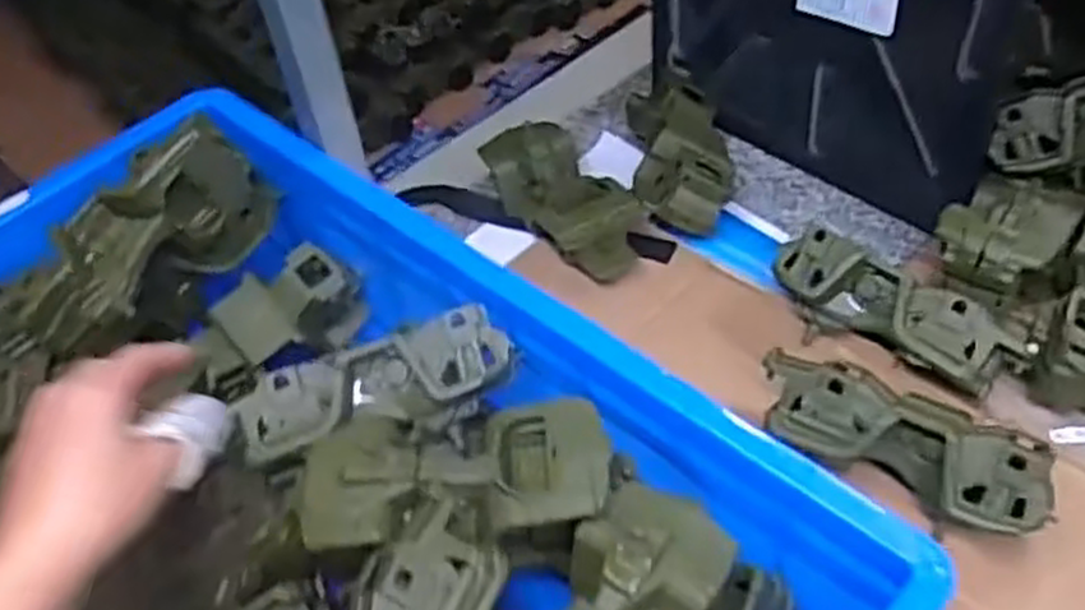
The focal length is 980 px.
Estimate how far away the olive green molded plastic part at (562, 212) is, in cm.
84.0
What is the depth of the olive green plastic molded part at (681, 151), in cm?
85.0
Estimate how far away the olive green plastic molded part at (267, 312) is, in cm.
72.7
